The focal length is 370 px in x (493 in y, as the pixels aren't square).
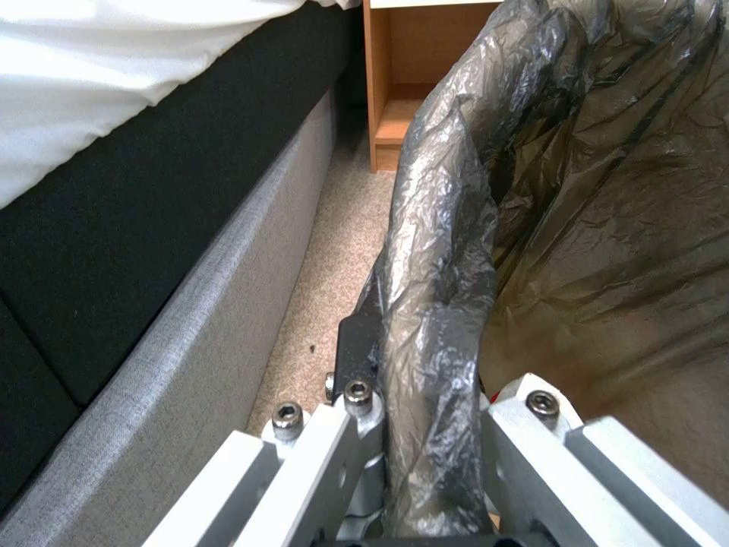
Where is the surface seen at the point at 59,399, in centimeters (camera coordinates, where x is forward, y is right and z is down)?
(27.5, -22.7, 6.8)

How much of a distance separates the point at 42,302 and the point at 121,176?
9.1cm

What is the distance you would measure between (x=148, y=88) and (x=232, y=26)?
0.12 m

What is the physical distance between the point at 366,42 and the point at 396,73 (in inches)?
12.17

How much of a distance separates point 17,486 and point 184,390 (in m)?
0.12

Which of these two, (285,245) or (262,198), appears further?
(285,245)

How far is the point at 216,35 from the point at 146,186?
0.457ft

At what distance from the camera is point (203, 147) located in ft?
1.25

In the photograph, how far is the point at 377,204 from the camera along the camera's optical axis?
2.582 ft

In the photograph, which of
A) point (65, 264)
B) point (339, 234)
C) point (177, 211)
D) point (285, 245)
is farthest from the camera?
point (339, 234)

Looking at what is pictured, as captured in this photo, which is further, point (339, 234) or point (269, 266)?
point (339, 234)

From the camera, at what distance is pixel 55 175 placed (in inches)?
10.01

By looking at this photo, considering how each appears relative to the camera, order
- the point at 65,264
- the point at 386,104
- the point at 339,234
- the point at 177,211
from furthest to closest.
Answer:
1. the point at 386,104
2. the point at 339,234
3. the point at 177,211
4. the point at 65,264

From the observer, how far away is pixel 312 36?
574 millimetres

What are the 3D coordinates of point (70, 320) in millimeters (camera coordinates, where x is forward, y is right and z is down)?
(275, -219, 24)

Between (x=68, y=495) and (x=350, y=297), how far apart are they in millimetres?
426

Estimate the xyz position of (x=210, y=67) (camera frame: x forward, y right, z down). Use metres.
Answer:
(0.378, -0.156, -0.162)

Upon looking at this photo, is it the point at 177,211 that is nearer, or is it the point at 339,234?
the point at 177,211

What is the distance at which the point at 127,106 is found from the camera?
0.29 m

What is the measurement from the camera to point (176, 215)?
35.7 cm

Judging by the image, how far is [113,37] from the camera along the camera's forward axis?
10.58 inches

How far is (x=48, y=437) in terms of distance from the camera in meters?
0.27

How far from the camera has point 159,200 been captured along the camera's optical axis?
33.7cm
